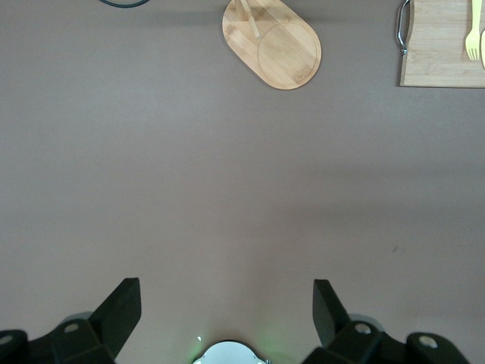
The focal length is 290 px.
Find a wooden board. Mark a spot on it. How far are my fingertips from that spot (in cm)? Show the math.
Where the fingertips would meet: pixel (226, 296), depth ~ 16.4 cm
Wooden board: pixel (285, 57), depth ~ 59.3 cm
Forward = object depth - fingertip depth = 59.3 - 16.4 = 42.9 cm
Right of the fingertips ~ 9.2 cm
Down from the fingertips ~ -32.1 cm
Distance = sqrt(forward**2 + right**2 + down**2) = sqrt(42.9**2 + 9.2**2 + (-32.1)**2) = 54.4 cm
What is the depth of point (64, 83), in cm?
62.2
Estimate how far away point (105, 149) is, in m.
0.646
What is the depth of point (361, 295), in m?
0.696
